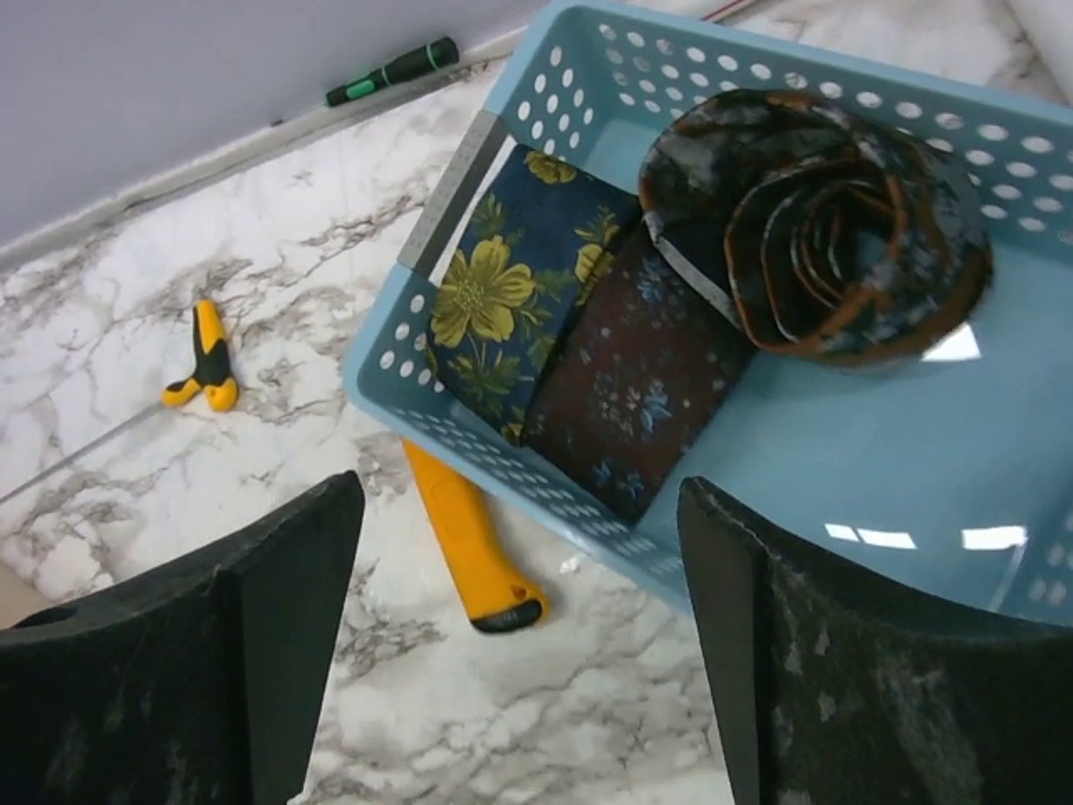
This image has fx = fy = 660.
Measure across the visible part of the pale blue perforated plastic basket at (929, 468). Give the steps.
Real size ≈ 21.3 cm
Edge pixels: (681, 607), (812, 49)
Size in pixels = sqrt((812 - 681)^2 + (607 - 49)^2) = 573 px
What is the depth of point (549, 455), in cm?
29.9
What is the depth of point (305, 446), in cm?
39.7
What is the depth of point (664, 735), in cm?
30.0
